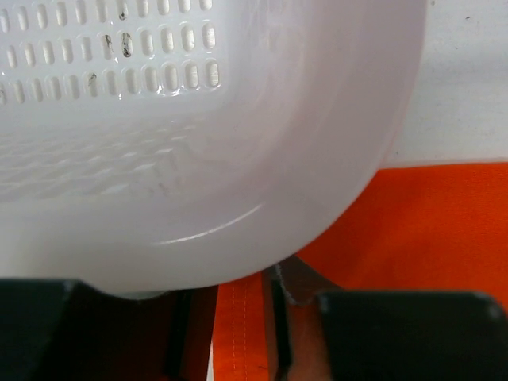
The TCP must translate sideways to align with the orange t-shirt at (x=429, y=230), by 9.0 centimetres to the right.
